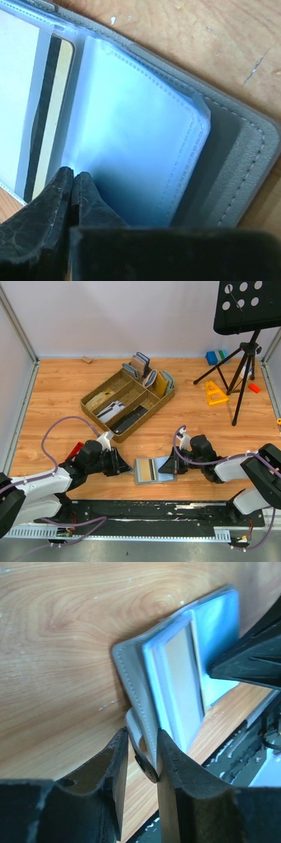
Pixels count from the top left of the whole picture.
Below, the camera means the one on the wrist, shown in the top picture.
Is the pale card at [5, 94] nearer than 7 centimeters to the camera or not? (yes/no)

no

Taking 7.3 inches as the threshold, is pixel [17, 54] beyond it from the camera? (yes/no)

no

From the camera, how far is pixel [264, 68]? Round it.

roughly 10 centimeters

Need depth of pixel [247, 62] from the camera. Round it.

roughly 10 centimeters

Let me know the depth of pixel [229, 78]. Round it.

roughly 10 centimeters

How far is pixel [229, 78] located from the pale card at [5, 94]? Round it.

roughly 10 centimeters

